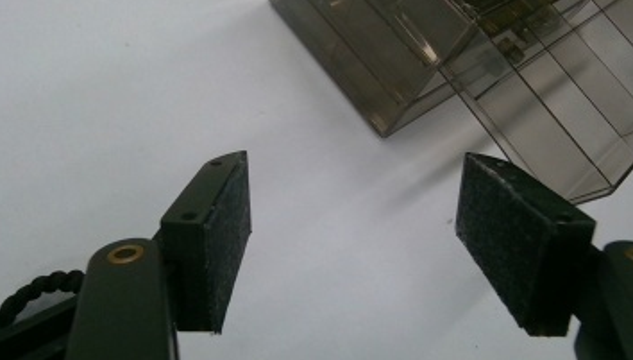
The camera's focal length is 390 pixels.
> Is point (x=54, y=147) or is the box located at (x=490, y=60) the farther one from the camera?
Point (x=54, y=147).
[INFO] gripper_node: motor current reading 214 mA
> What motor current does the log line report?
The log line reports a motor current of 214 mA.
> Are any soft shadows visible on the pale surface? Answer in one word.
Yes
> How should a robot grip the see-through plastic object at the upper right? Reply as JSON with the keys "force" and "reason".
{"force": "gentle", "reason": "thin rigid plastic could crack if squeezed hard"}
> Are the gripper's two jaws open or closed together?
Open, spread apart
